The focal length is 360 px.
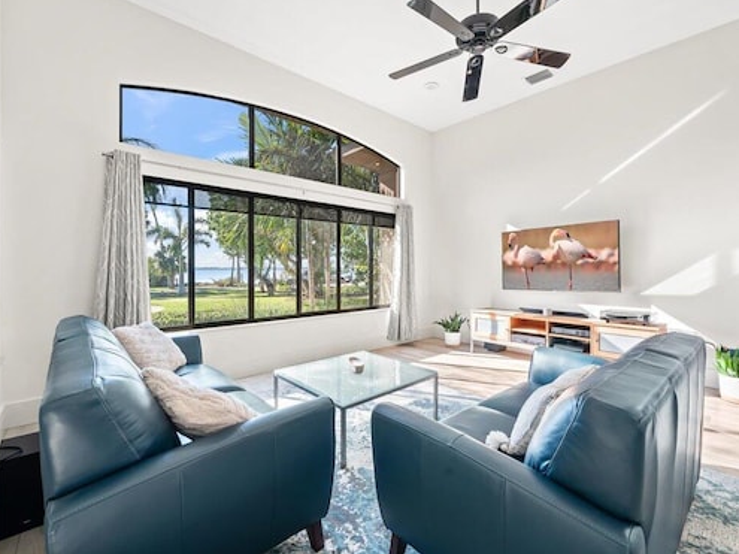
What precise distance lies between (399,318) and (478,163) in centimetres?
260

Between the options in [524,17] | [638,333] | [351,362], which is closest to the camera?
[524,17]

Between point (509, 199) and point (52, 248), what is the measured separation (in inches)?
194

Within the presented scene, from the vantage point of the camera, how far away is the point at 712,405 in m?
2.95

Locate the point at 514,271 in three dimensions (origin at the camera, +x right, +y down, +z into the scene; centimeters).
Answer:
(197, -8, 480)

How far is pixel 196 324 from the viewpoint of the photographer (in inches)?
148

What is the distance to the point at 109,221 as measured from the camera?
10.2 ft

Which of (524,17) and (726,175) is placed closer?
(524,17)

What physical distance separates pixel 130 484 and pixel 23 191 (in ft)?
9.54

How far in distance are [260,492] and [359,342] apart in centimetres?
384

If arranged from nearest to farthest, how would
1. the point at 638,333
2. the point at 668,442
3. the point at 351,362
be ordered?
the point at 668,442 → the point at 351,362 → the point at 638,333

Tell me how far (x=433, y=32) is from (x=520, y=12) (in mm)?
1442

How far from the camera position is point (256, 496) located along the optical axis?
4.24ft

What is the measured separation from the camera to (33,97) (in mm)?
2912

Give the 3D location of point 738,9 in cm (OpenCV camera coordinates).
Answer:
(330, -239, 307)

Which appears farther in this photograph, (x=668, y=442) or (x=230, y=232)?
(x=230, y=232)

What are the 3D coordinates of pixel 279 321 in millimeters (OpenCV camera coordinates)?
(-1024, 523, 4318)

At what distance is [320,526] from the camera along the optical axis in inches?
60.7

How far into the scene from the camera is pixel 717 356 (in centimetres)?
312

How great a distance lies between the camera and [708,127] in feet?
11.1

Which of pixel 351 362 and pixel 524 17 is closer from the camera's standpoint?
pixel 524 17

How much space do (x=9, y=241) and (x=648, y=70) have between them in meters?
6.02

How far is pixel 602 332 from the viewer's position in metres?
3.73
